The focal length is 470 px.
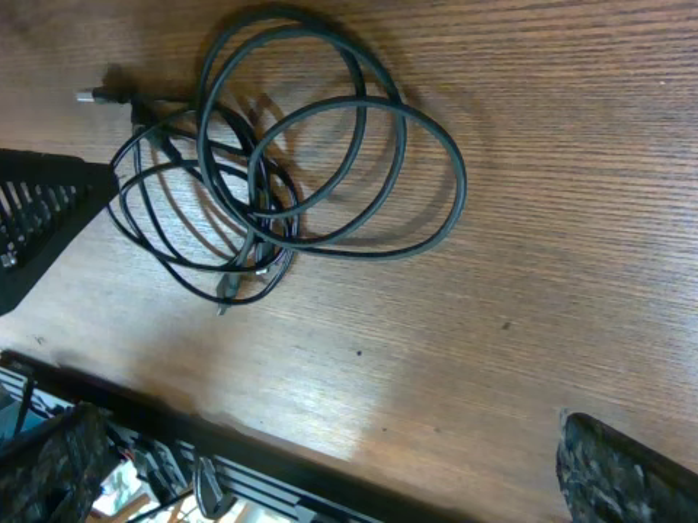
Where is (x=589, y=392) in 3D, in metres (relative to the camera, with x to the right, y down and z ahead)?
(0.108, 0.059, 0.214)

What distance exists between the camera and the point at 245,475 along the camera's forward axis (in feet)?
1.25

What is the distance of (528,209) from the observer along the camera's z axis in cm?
18.1

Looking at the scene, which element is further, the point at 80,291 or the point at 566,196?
the point at 80,291

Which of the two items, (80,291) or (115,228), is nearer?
(115,228)

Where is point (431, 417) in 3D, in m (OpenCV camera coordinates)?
(0.047, 0.090, 0.272)

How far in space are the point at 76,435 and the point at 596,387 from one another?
0.675ft

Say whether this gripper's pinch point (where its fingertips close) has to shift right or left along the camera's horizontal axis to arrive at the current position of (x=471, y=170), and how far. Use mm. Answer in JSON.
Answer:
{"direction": "right", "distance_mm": 50}

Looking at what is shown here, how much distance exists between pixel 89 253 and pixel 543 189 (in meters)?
0.31

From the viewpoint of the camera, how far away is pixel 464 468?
0.929 ft

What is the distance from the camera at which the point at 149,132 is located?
9.31 inches

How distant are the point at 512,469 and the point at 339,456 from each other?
4.92 inches

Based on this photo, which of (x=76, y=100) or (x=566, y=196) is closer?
(x=566, y=196)

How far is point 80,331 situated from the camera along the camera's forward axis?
1.384 feet

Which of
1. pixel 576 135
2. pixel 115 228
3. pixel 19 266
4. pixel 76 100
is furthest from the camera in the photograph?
pixel 115 228

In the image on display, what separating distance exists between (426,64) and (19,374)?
0.55 metres

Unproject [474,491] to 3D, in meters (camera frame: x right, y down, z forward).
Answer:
(0.077, 0.142, 0.291)

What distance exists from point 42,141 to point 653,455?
34.3cm

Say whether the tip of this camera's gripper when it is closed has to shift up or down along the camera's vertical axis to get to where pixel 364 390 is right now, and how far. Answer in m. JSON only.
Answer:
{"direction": "down", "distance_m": 0.043}

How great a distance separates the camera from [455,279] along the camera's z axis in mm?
213

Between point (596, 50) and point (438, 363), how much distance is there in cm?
15.8

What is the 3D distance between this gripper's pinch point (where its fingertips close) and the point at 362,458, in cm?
25.4

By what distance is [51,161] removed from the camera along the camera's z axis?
0.638 ft

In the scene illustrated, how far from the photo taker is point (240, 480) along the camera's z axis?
15.31 inches

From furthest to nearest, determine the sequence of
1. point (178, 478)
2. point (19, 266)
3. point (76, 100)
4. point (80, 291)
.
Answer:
point (178, 478) → point (80, 291) → point (76, 100) → point (19, 266)

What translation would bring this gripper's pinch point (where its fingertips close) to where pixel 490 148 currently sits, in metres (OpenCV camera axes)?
(0.055, -0.076, 0.080)

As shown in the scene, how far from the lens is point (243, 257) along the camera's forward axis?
257 millimetres
